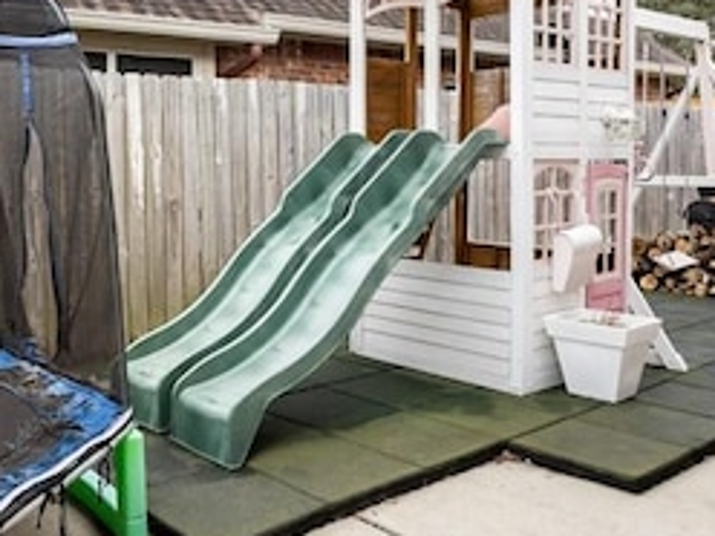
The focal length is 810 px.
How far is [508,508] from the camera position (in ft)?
10.6

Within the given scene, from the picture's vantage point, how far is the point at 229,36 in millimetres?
7113

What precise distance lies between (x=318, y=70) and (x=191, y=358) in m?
5.65

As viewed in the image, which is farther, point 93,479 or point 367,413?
point 367,413

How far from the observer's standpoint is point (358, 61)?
189 inches

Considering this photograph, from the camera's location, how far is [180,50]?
23.4 feet

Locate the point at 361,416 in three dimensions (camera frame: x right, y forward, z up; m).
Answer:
(-0.02, 3.96, -0.66)

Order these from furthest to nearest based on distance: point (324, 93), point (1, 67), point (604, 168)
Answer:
point (324, 93) > point (604, 168) > point (1, 67)

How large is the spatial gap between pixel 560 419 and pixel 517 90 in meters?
1.55

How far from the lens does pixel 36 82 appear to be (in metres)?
2.61

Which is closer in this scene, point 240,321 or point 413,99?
point 240,321

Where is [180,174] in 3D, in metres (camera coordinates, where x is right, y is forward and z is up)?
(-1.09, 4.80, 0.57)

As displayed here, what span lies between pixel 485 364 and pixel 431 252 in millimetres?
939

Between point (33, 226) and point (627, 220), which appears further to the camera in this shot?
point (627, 220)

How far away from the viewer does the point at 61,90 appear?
2.64 meters

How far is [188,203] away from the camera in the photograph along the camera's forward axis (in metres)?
4.89

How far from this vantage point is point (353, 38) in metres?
4.77

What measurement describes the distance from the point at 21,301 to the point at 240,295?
1.21 metres

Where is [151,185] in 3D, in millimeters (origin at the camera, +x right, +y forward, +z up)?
(-1229, 4648, 487)

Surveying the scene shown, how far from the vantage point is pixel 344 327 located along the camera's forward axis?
3558 millimetres

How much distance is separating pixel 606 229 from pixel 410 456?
2.02 meters

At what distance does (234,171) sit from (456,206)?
1.66 metres

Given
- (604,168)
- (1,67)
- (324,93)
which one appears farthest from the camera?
(324,93)
